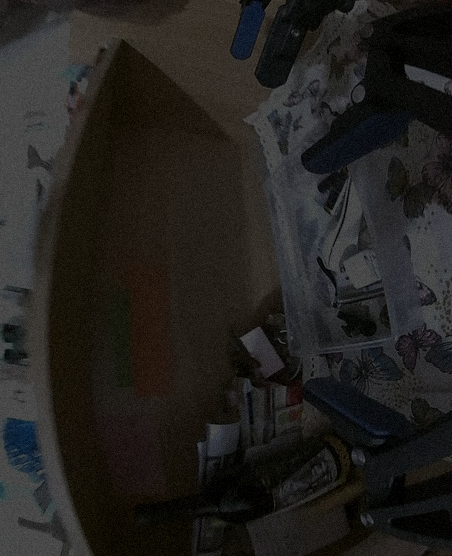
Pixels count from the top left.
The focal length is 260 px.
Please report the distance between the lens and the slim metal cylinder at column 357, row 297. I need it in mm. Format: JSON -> {"value_mm": 296}
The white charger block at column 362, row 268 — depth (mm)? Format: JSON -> {"value_mm": 255}
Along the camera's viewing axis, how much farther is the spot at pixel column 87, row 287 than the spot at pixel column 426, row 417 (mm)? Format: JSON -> {"value_mm": 161}
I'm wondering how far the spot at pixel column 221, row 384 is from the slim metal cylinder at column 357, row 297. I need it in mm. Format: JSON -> {"value_mm": 251}
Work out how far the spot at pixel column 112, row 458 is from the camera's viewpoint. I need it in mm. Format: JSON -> {"value_mm": 297}
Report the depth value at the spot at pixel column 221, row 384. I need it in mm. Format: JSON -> {"value_mm": 397}
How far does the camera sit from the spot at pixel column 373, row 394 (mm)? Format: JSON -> {"value_mm": 252}
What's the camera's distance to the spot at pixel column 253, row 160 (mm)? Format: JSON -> {"value_mm": 557}
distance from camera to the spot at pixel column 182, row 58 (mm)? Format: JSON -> {"value_mm": 320}
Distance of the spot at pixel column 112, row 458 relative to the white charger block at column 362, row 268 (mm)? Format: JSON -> {"value_mm": 438}
